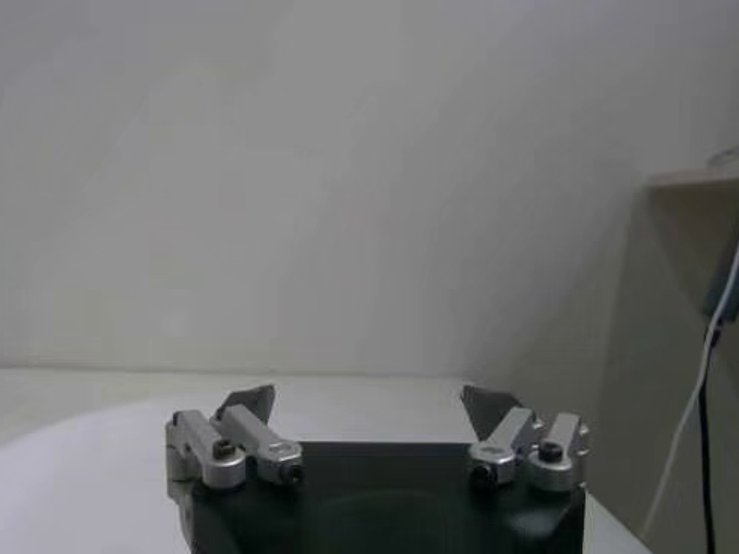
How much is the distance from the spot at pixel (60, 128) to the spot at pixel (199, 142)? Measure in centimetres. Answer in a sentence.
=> The segment joining the spot at pixel (60, 128) and the spot at pixel (199, 142) has a length of 16.5 cm.
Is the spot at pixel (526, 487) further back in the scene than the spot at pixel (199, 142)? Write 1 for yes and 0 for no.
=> 0
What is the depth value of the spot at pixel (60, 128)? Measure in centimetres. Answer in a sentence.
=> From the viewpoint of this photo, the spot at pixel (60, 128) is 56.4 cm away.
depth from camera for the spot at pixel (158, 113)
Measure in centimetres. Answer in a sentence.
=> The range from the camera to the spot at pixel (158, 113) is 56.5 cm.
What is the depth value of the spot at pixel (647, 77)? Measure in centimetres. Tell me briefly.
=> The depth of the spot at pixel (647, 77) is 63.6 cm.
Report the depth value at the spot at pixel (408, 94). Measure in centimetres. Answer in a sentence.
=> The photo places the spot at pixel (408, 94) at a depth of 59.6 cm.
